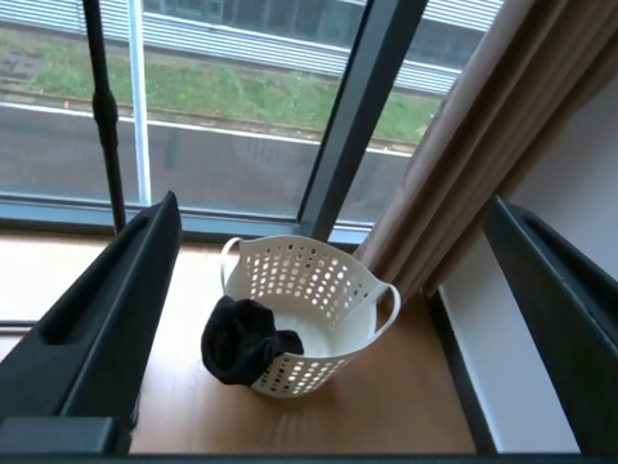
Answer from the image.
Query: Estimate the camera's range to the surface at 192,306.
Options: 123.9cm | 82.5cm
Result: 123.9cm
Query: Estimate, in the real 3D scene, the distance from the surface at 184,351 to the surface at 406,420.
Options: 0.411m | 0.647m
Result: 0.647m
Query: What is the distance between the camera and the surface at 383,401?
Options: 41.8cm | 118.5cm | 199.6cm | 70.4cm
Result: 118.5cm
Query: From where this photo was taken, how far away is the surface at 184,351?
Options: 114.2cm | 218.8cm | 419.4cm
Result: 114.2cm
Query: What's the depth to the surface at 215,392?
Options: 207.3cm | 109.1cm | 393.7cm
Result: 109.1cm
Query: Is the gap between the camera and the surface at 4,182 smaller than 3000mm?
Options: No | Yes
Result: Yes
